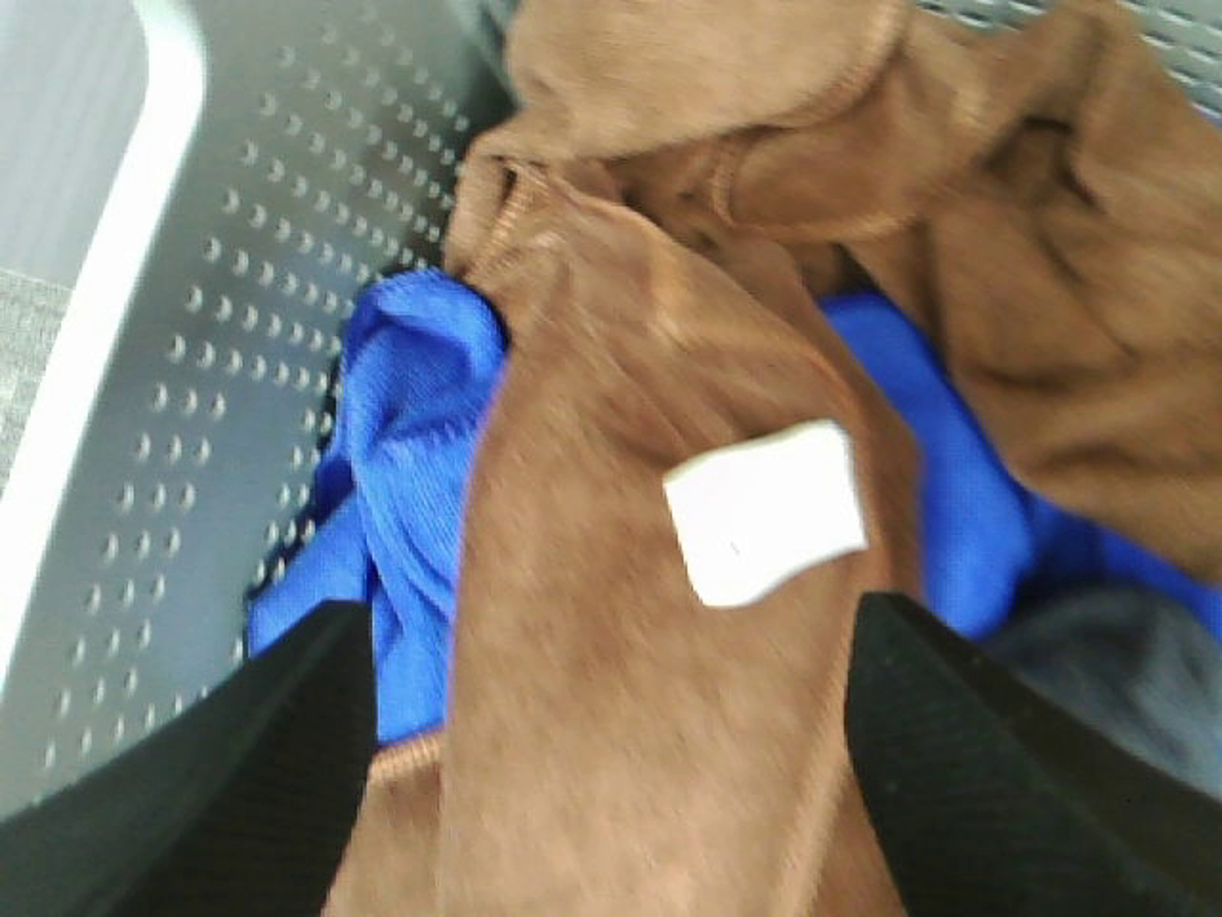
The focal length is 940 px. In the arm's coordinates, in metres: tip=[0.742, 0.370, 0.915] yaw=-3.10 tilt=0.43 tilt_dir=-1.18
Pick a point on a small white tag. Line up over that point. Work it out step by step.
Small white tag: at (766, 507)
Going straight down, the gripper lands at: (651, 591)
Offset right in the image ~ 0.022 m
Offset up in the image ~ 0.018 m
Image right, in the arm's axes = (cos(yaw), sin(yaw)) = (cos(-3.10), sin(-3.10)) = (-0.999, -0.042)
Image up, in the arm's axes = (-sin(yaw), cos(yaw)) = (0.042, -0.999)
Move = offset right * image right + offset up * image up = 0.022 * (-0.999, -0.042) + 0.018 * (0.042, -0.999) = (-0.021, -0.019) m
Target = tip + move = (0.742, 0.370) + (-0.021, -0.019) = (0.721, 0.351) m
Length of the move = sqrt((-0.021)**2 + (-0.019)**2) = 0.028 m
Already lined up (within 0.02 m)? 0.028 >= 0.02, so no
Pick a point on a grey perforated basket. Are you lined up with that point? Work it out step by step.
Grey perforated basket: at (308, 125)
Going straight down, the gripper lands at: (651, 591)
Offset right in the image ~ -0.075 m
Offset up in the image ~ 0.096 m
Image right, in the arm's axes = (cos(yaw), sin(yaw)) = (cos(-3.10), sin(-3.10)) = (-0.999, -0.042)
Image up, in the arm's axes = (-sin(yaw), cos(yaw)) = (0.042, -0.999)
Move = offset right * image right + offset up * image up = -0.075 * (-0.999, -0.042) + 0.096 * (0.042, -0.999) = (0.079, -0.093) m
Target = tip + move = (0.742, 0.370) + (0.079, -0.093) = (0.821, 0.277) m
Length of the move = sqrt(0.079**2 + (-0.093)**2) = 0.122 m
Lined up (within 0.02 m)? 0.122 >= 0.02, so no
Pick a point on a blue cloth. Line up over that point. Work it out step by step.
Blue cloth: at (426, 342)
Going straight down, the gripper lands at: (651, 591)
Offset right in the image ~ -0.065 m
Offset up in the image ~ 0.056 m
Image right, in the arm's axes = (cos(yaw), sin(yaw)) = (cos(-3.10), sin(-3.10)) = (-0.999, -0.042)
Image up, in the arm's axes = (-sin(yaw), cos(yaw)) = (0.042, -0.999)
Move = offset right * image right + offset up * image up = -0.065 * (-0.999, -0.042) + 0.056 * (0.042, -0.999) = (0.067, -0.053) m
Target = tip + move = (0.742, 0.370) + (0.067, -0.053) = (0.809, 0.317) m
Length of the move = sqrt(0.067**2 + (-0.053)**2) = 0.085 m
Already lined up (within 0.02 m)? 0.085 >= 0.02, so no
